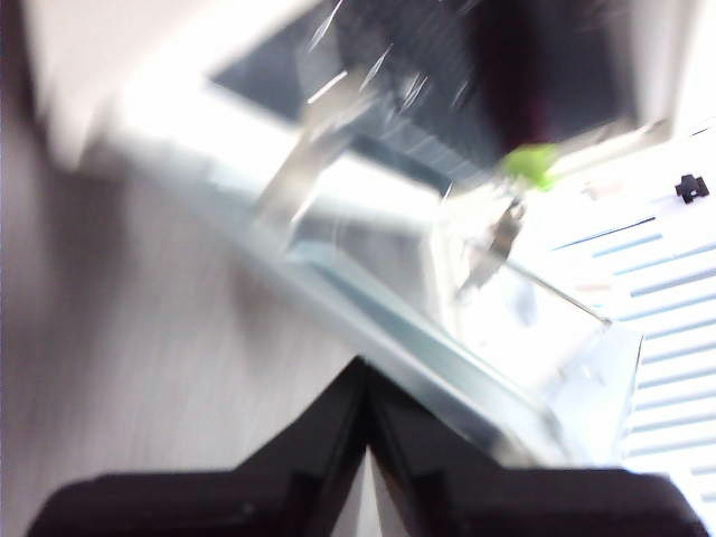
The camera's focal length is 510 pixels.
The spot at pixel <169, 434> — depth?
[a] 33.4 centimeters
[b] 18.7 centimeters
b
I need to know which of the spot at pixel <369, 246> and the spot at pixel <184, 258> is farther from the camera.
[a] the spot at pixel <369, 246>
[b] the spot at pixel <184, 258>
a
What's the camera's distance to the spot at pixel <187, 162>?
[a] 6.2 centimeters
[b] 11.3 centimeters
[c] 20.6 centimeters
c
How far is the spot at pixel <130, 266> from where the picture was taken?
[a] 19.1 centimeters
[b] 30.2 centimeters
a
Checking: how far is the spot at pixel <656, 133> from my camera right now?
[a] 15.5 centimeters
[b] 32.6 centimeters
[c] 22.5 centimeters
b
